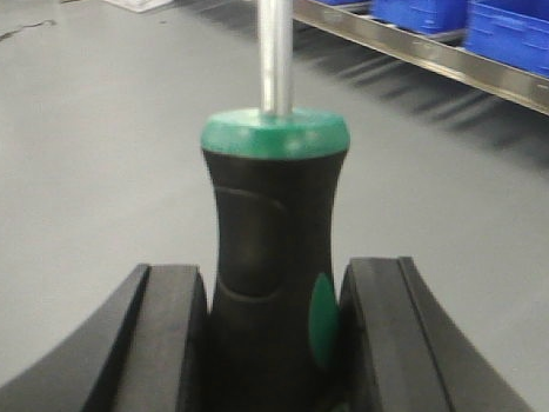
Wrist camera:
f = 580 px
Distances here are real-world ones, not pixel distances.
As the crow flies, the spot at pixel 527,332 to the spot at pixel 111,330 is 149 cm.
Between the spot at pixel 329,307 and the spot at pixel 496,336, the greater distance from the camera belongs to the spot at pixel 496,336.
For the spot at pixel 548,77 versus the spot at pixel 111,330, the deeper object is the spot at pixel 548,77.
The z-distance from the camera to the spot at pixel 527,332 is 141 cm.
